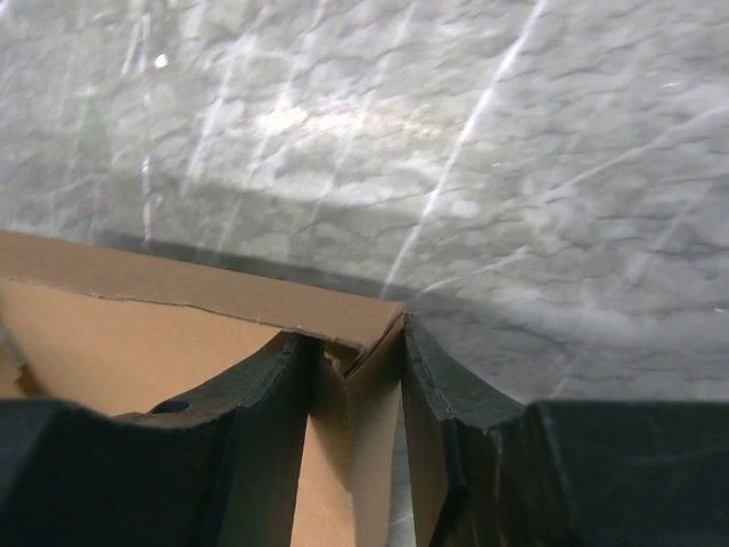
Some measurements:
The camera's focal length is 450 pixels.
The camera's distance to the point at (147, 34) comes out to 201 mm.
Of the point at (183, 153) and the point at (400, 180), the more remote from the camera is the point at (183, 153).
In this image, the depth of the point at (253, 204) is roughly 196 mm.
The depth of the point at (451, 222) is 168 mm.
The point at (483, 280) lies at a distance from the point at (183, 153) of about 145 mm.
